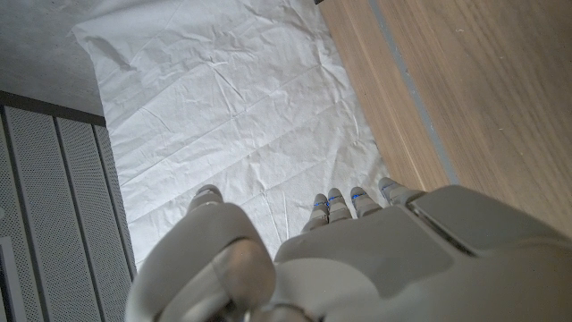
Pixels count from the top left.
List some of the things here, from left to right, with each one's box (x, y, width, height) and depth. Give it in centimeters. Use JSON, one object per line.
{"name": "gray perforated panel", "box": [56, 118, 74, 203], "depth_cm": 118.5}
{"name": "white crinkled sheet", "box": [73, 0, 314, 267], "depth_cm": 59.2}
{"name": "gray perforated panel", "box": [93, 126, 44, 151], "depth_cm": 143.1}

